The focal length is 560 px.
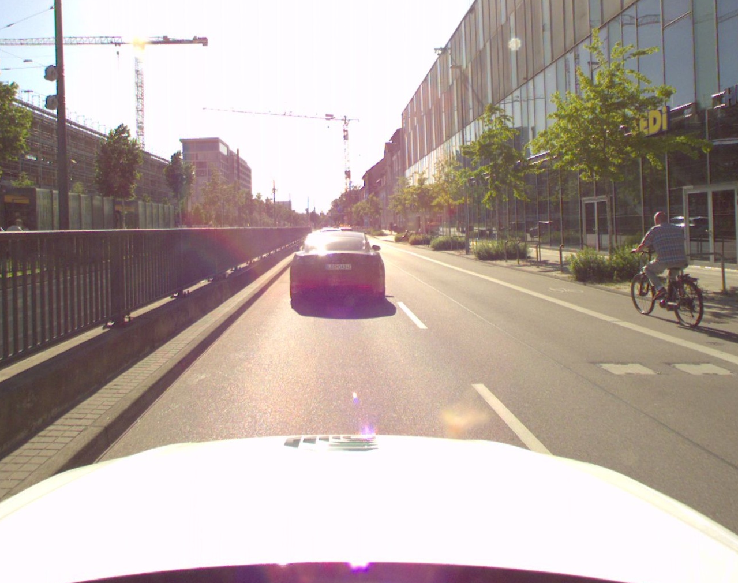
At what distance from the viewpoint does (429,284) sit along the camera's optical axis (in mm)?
14678

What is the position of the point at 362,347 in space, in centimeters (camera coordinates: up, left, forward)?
(-68, 12, 730)

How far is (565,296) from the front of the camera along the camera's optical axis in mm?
12406

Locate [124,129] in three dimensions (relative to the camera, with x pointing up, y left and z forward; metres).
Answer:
(7.14, 10.98, 23.59)

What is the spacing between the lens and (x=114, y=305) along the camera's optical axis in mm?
5736

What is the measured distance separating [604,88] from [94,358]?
1460 centimetres

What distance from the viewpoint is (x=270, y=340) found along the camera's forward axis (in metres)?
7.59

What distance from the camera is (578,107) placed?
14.9 meters

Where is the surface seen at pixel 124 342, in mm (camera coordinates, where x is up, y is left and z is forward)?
(-502, 2453, 5507)

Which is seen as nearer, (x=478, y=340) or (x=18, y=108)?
(x=478, y=340)

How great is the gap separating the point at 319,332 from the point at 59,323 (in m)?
4.20

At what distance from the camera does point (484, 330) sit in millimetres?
8528

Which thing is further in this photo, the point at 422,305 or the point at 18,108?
the point at 18,108

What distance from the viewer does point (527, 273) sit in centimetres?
1800

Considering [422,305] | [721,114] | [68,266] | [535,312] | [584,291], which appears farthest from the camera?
[721,114]

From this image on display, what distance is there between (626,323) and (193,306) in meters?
6.67

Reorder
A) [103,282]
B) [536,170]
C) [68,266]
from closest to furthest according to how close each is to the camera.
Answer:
[68,266] < [103,282] < [536,170]

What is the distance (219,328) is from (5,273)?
14.2ft

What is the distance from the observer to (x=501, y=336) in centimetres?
799

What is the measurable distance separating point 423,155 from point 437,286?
171 feet

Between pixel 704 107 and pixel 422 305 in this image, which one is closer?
pixel 422 305

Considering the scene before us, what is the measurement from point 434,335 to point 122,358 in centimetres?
423

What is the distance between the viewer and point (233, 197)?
53007 mm
